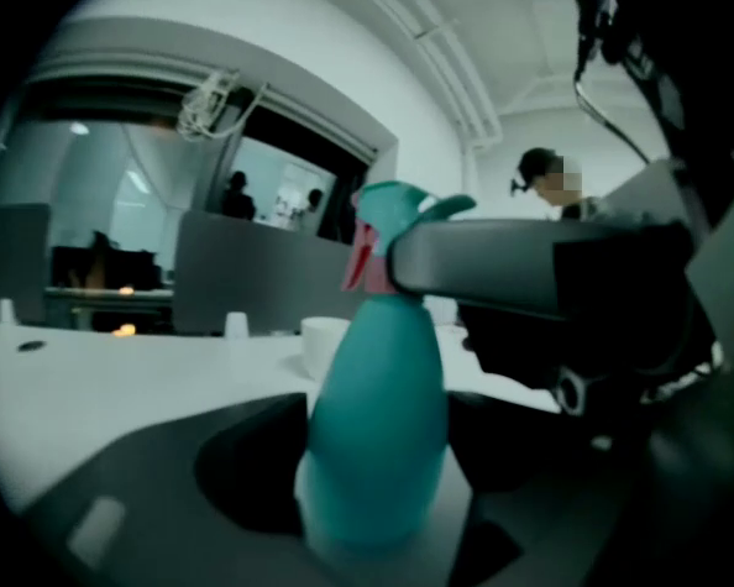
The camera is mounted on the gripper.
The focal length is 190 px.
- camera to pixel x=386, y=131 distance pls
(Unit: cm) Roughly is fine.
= 84
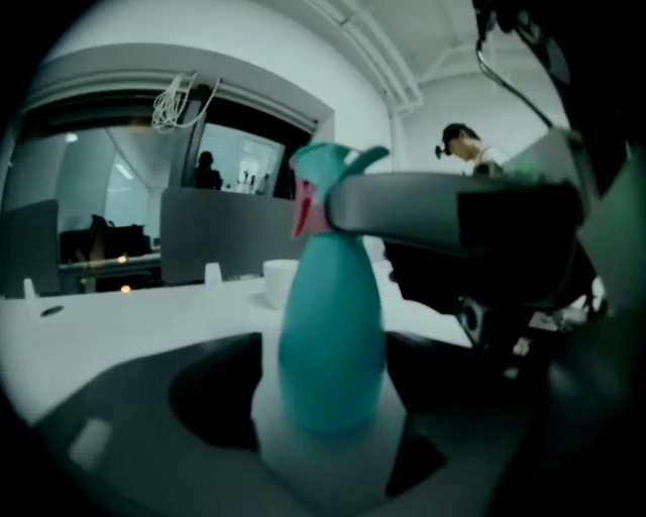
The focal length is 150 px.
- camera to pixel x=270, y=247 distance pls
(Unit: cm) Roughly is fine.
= 45
